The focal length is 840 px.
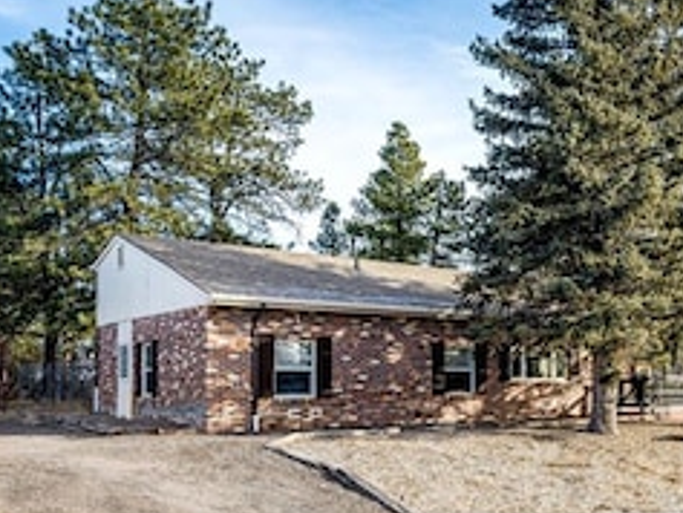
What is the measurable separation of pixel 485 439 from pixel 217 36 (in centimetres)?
2316

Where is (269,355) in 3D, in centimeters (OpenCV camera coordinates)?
(-134, 210, 1871)

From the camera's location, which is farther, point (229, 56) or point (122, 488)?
point (229, 56)

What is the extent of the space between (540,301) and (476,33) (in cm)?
569

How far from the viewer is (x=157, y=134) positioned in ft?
106

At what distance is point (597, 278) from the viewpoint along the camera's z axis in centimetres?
1527

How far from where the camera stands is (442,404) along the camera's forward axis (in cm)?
2005

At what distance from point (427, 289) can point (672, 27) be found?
9.58 m

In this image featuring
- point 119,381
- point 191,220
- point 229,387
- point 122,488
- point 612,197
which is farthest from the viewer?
point 191,220

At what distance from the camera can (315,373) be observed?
19135 mm

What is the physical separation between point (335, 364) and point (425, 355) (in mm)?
2186

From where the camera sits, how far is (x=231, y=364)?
18.5m

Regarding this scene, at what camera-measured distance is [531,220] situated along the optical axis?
1556 cm

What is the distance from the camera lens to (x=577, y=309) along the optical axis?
50.0 feet

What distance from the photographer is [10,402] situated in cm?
3101

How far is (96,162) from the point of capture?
31.9 meters

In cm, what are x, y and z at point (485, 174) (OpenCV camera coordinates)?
(293, -166, 1671)

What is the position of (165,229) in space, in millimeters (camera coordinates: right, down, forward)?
(-5677, -945, 31718)

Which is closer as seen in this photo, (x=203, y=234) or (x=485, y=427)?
(x=485, y=427)

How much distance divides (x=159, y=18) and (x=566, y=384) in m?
19.6

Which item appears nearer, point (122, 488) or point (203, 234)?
point (122, 488)

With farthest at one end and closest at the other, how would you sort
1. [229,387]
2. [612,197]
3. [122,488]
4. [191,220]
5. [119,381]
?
[191,220] > [119,381] > [229,387] > [612,197] > [122,488]

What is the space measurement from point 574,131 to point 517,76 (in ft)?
6.22
